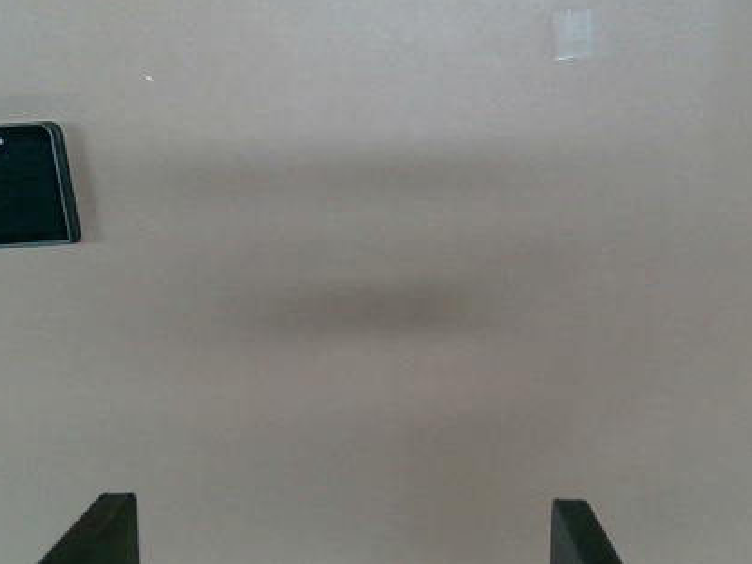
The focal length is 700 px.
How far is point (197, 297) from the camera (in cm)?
50.2
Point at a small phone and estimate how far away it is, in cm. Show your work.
Location: (13, 176)
Endpoints: (3, 125), (24, 245)
Size in the image = √((24 - 3)² + (245 - 125)²) = 122 px
True size ≈ 8.1 cm
Depth = focal length × true size / size in the image = 700 × 8.1 / 122 = 46.5 cm
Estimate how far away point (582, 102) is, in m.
0.46
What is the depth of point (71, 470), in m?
0.54
